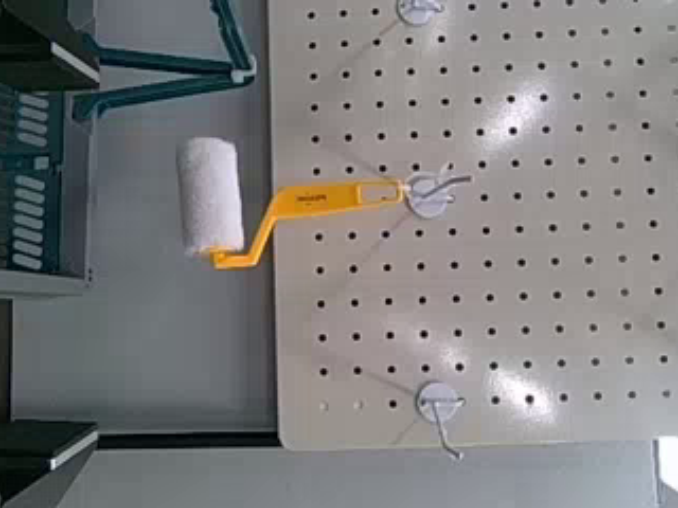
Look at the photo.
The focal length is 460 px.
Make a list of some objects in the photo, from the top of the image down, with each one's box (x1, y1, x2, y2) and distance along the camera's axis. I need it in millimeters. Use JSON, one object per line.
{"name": "yellow paint roller", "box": [178, 138, 405, 269], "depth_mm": 304}
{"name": "metal wall hook", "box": [405, 171, 472, 218], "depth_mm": 395}
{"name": "metal wall hook", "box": [417, 383, 466, 461], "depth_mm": 385}

